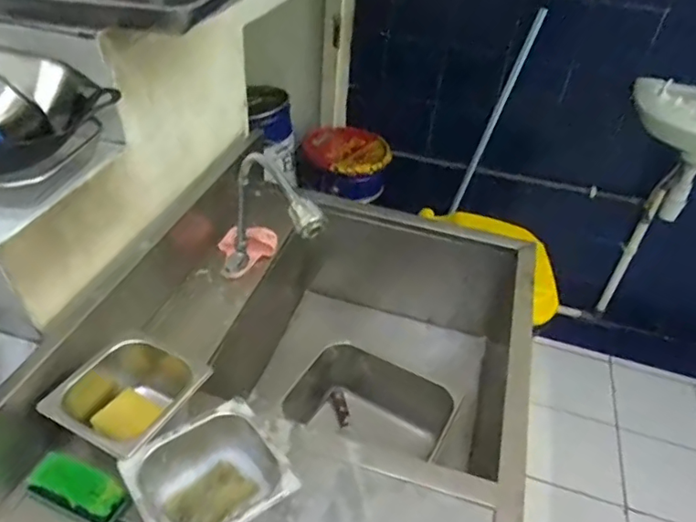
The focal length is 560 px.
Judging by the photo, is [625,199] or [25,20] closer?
[25,20]

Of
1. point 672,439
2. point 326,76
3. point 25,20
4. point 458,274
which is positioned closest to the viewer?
point 25,20

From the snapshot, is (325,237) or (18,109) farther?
(325,237)

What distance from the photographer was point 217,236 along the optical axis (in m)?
1.224

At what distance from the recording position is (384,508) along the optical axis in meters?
0.784

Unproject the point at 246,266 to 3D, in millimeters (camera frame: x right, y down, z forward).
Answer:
(-207, 10, 1136)

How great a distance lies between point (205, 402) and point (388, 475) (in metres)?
0.317

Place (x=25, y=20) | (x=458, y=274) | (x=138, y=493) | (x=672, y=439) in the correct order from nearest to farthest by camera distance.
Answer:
1. (x=138, y=493)
2. (x=25, y=20)
3. (x=458, y=274)
4. (x=672, y=439)

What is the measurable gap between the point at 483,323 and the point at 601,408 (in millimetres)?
800

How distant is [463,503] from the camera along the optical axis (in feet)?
2.637

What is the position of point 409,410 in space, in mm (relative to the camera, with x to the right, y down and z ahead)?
(136, 331, 1238)

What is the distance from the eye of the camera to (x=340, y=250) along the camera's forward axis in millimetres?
1455

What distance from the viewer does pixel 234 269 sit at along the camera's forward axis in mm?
1110

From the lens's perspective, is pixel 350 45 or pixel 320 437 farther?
pixel 350 45

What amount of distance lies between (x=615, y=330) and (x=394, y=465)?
1897mm

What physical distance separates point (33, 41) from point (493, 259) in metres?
1.026

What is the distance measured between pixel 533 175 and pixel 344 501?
5.232ft

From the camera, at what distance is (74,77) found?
2.666 feet

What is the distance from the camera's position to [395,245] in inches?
55.98

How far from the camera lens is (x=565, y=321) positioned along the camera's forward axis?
7.876 feet

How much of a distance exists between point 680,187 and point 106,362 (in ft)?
5.938

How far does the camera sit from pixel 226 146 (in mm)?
1278

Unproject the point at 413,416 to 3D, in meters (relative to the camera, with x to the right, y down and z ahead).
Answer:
(0.145, 0.345, 1.239)
